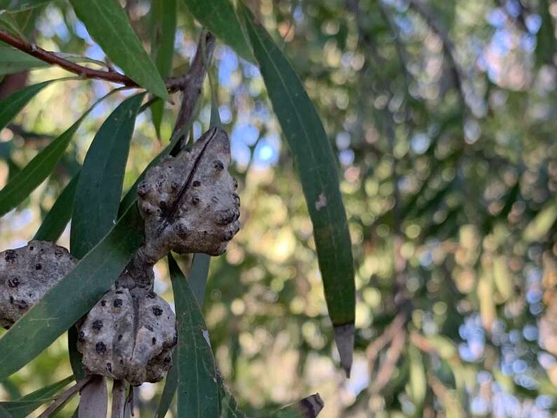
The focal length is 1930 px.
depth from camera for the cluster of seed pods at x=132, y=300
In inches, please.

15.9 inches

